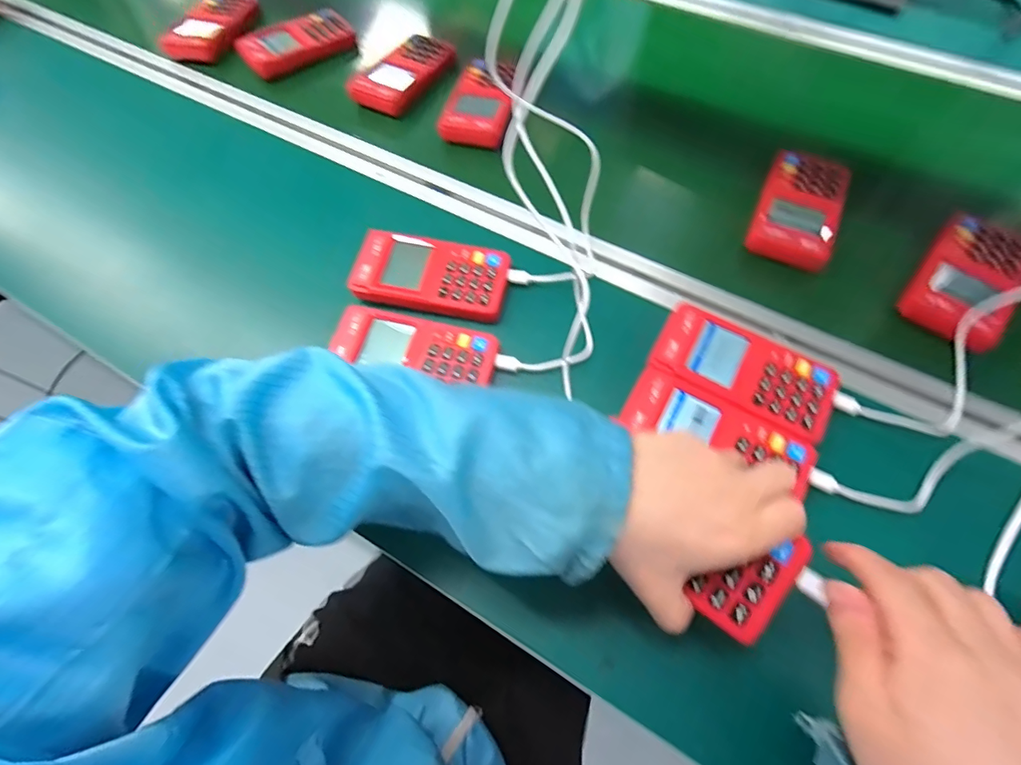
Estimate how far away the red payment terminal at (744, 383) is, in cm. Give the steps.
Edges: (661, 328), (832, 412)
Actual span ~ 15.2 cm
Apparent span = sqrt((832 - 661)**2 + (412 - 328)**2) = 191 px
Focal length ~ 460 px
Depth = focal length * actual span / apparent span = 460 * 15.2 / 191 = 36.6 cm
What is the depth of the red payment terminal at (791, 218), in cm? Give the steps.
Edges: (817, 155), (781, 263)
Actual span ~ 10.8 cm
Apparent span = sqrt((817 - 781)**2 + (263 - 155)**2) = 114 px
Depth = focal length * actual span / apparent span = 460 * 10.8 / 114 = 43.6 cm
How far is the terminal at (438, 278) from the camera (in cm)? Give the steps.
Edges: (354, 263), (506, 289)
Actual span ~ 13.9 cm
Apparent span = sqrt((506 - 354)**2 + (289 - 263)**2) = 154 px
Depth = focal length * actual span / apparent span = 460 * 13.9 / 154 = 41.5 cm
